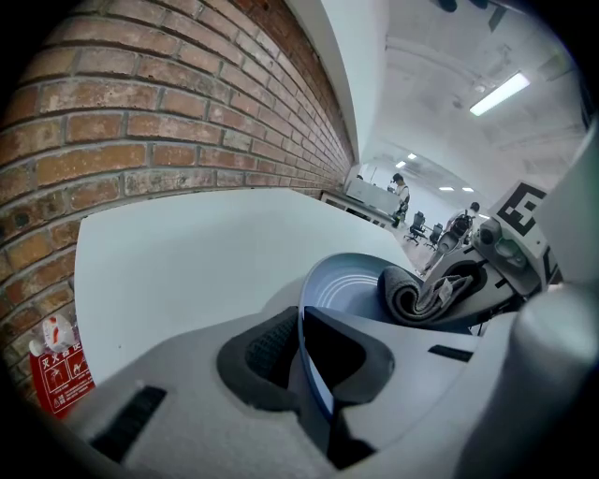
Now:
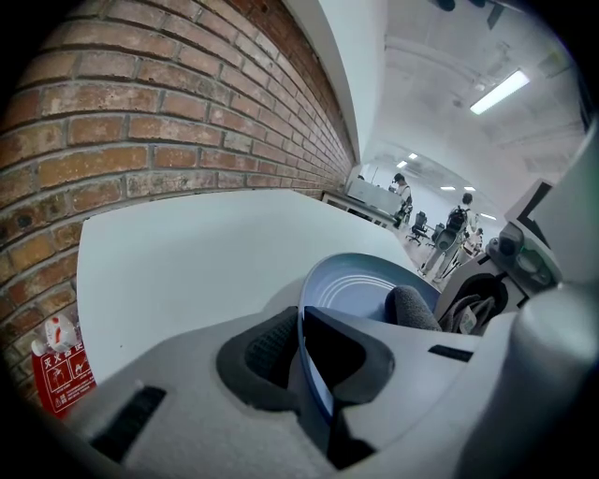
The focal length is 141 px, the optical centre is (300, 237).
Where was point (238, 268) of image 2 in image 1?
[237, 267]
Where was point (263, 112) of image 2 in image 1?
[263, 111]
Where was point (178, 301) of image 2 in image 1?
[177, 301]
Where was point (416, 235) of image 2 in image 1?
[414, 235]
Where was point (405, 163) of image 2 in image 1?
[404, 163]
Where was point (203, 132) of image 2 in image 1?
[202, 130]
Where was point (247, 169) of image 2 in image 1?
[246, 168]
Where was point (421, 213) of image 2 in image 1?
[419, 213]
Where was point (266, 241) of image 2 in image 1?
[265, 241]
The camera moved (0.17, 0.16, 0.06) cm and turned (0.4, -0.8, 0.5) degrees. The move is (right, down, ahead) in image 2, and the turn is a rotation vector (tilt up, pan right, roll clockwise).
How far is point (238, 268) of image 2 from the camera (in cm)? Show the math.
In image 1: (237, 267)
Lens distortion: small
With the camera's turn undone = (237, 267) rotated by (-0.4, 0.8, -0.5) degrees = (240, 268)
Shift in x = 240 - 238 = 2 px, too small to triangulate
Depth ≈ 17.2 cm
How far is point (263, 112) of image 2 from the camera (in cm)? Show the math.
In image 1: (263, 111)
Lens distortion: too large to triangulate
Depth ≈ 38.4 cm
